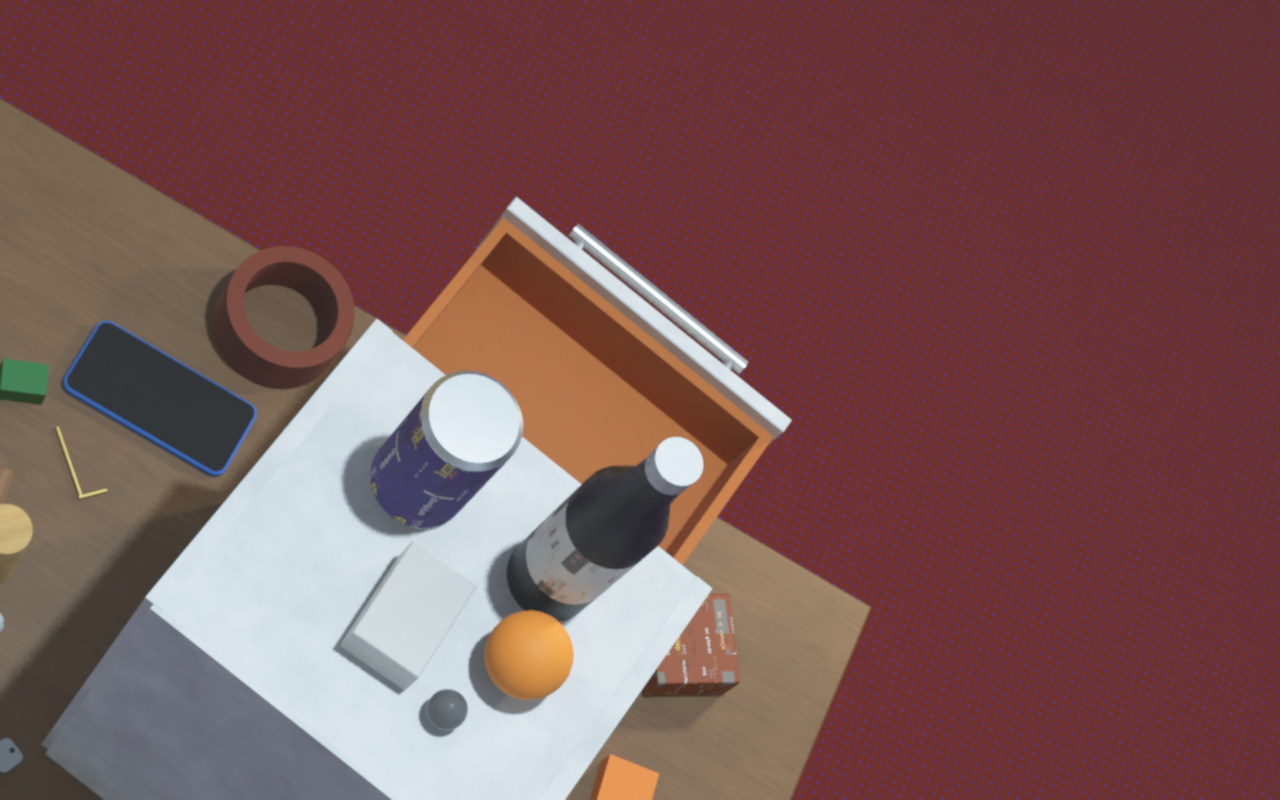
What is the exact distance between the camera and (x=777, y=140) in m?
3.609

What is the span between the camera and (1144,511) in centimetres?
361.0

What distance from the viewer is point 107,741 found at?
6.572 ft

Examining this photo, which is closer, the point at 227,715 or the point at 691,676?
the point at 227,715

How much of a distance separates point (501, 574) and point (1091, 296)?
1964mm

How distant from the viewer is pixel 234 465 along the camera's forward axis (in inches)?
87.82

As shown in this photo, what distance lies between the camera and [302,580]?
1.819 meters

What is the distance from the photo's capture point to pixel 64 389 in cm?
220.1

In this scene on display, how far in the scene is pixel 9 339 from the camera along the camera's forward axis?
2.201 meters

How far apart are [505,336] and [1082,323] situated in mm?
1776

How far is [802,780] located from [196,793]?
1425 millimetres

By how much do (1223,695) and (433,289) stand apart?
3.613ft

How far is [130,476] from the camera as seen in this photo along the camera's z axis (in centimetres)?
219.7

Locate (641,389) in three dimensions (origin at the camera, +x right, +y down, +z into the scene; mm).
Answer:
(1, -7, 2049)

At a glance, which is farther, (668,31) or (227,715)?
(668,31)

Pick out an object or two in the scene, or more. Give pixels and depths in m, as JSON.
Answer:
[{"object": "phone", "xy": [159, 398], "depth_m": 2.219}, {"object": "can", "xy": [446, 449], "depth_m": 1.751}]

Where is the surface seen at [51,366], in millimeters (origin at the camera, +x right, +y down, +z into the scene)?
(-452, -26, 2205)

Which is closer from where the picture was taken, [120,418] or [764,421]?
[764,421]
